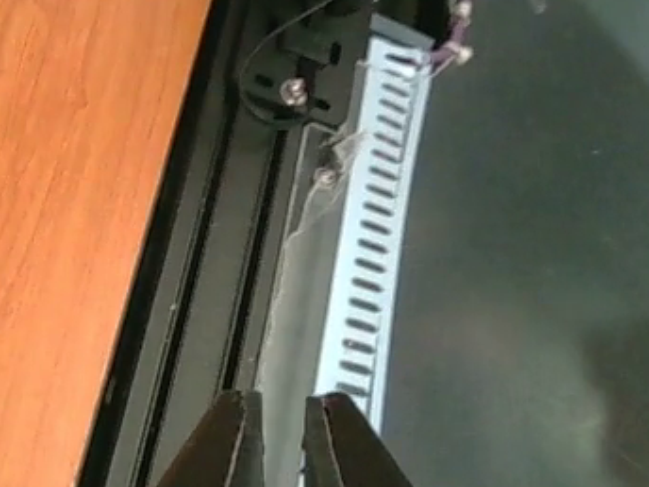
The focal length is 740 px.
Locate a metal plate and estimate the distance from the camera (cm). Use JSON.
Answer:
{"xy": [621, 284], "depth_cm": 49.2}

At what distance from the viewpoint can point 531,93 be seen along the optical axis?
49.8cm

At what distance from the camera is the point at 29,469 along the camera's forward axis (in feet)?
0.989

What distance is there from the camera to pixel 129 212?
0.346 meters

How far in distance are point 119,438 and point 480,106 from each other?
296 millimetres

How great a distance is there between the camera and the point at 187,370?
0.341 meters

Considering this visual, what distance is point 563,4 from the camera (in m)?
0.538

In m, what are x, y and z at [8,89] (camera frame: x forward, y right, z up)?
(0.331, -0.148, 0.072)

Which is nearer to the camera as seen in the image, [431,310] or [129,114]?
[129,114]

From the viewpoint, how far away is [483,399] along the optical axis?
41.9cm

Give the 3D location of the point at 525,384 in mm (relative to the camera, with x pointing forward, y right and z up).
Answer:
(435, 113, -79)

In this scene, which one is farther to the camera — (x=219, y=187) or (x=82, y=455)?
(x=219, y=187)

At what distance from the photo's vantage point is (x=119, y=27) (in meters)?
0.366

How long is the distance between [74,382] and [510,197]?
28.1 centimetres

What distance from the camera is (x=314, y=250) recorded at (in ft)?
1.281

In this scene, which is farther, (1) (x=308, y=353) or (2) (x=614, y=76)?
(2) (x=614, y=76)

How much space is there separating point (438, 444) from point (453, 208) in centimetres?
13.3

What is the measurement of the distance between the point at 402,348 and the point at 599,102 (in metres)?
0.251
